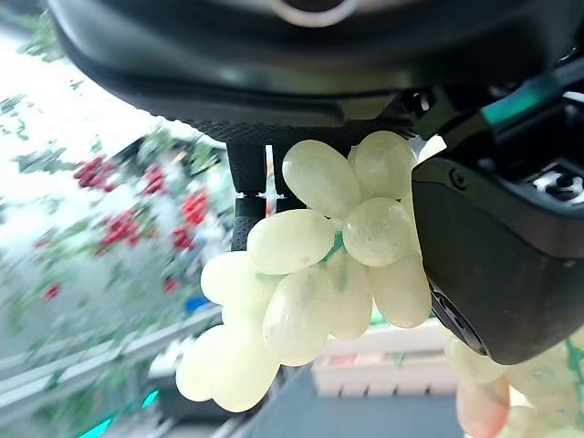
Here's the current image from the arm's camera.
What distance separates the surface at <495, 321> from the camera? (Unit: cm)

7 cm.

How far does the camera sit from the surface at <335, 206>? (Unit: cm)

9 cm.

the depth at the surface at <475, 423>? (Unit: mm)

115 mm.

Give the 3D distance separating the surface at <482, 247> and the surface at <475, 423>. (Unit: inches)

4 in.

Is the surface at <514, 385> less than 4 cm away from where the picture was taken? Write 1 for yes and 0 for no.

0

